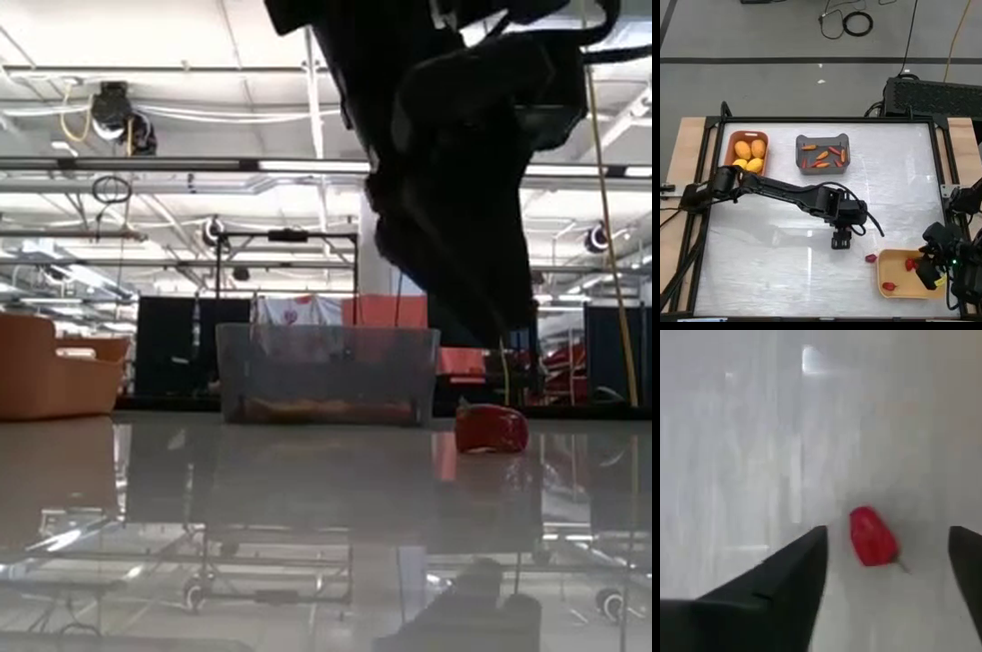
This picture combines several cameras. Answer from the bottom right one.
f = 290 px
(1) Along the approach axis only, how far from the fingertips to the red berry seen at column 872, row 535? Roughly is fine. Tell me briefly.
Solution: Around 5 cm to go.
